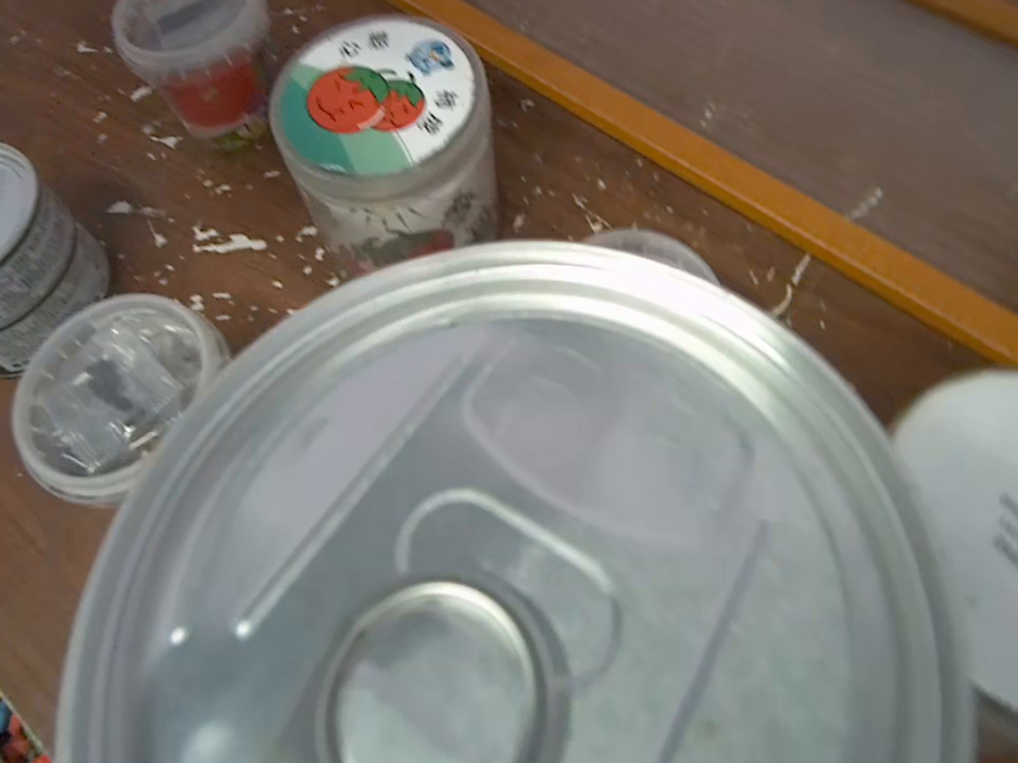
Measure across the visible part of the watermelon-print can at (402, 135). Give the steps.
Real span ≈ 7.6 cm
Edge pixels: (288, 166), (489, 112)
Span in pixels = √((489 - 288)² + (166 - 112)²) = 208 px
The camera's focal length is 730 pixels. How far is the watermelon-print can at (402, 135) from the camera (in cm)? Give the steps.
Distance from the camera = focal length · real span / span in pixels = 730 · 7.6 / 208 = 26.7 cm
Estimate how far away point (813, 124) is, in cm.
37.1
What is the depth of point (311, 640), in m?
0.058
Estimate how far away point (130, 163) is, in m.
0.376
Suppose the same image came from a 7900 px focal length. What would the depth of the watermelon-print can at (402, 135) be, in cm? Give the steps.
Distance from the camera = focal length · real span / span in pixels = 7900 · 7.6 / 208 = 288.7 cm
